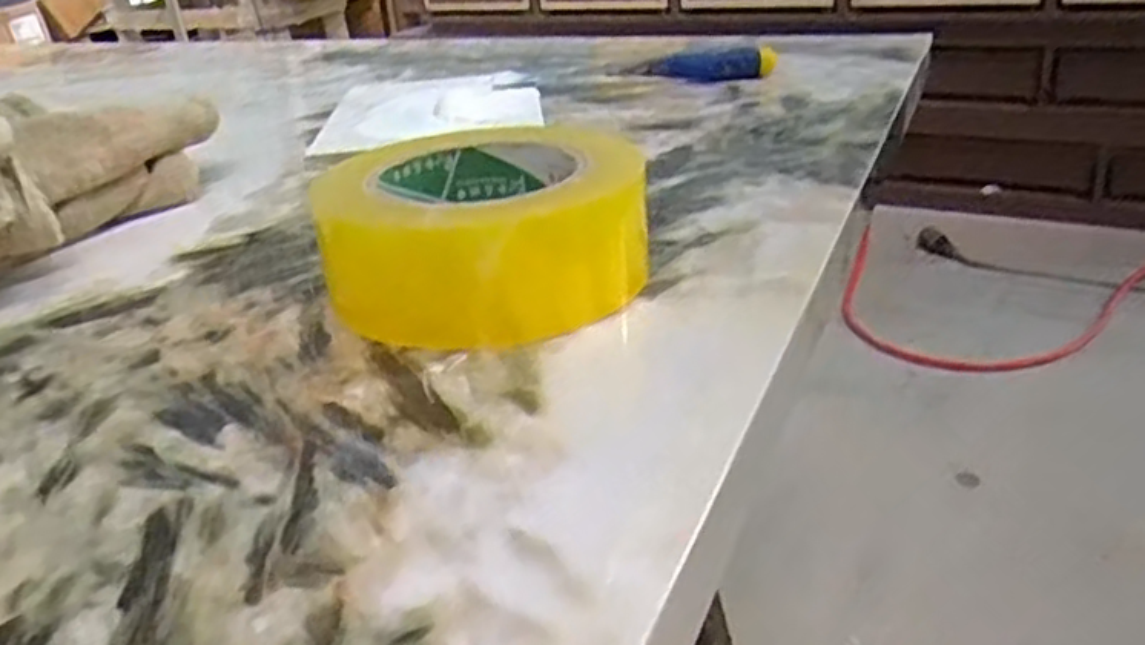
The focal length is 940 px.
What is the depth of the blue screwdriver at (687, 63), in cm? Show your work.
Edges: (618, 72), (778, 60)
True span across the line of sight ≈ 10.7 cm
Span in pixels = √((778 - 618)² + (72 - 60)²) = 160 px
Distance = focal length × true span / span in pixels = 940 × 10.7 / 160 = 62.9 cm
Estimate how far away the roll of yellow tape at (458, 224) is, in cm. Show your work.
Edges: (320, 258), (647, 221)
True span across the line of sight ≈ 12.0 cm
Span in pixels = √((647 - 320)² + (258 - 221)²) = 329 px
Distance = focal length × true span / span in pixels = 940 × 12.0 / 329 = 34.3 cm
